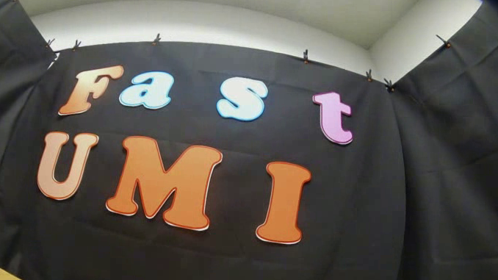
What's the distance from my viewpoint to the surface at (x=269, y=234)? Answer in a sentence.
The surface at (x=269, y=234) appears at a camera distance of 28.9 inches.
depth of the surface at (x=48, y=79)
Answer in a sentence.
By my estimate, the surface at (x=48, y=79) is 42.1 inches from the camera.
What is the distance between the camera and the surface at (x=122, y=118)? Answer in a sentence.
In camera coordinates, the surface at (x=122, y=118) has a depth of 36.2 inches.
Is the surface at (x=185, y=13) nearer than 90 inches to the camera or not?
yes
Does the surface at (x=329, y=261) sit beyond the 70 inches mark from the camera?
no
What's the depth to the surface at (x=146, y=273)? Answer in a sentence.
In this image, the depth of the surface at (x=146, y=273) is roughly 24.7 inches.
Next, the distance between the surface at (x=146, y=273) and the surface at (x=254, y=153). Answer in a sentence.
The surface at (x=146, y=273) and the surface at (x=254, y=153) are 24.4 inches apart.
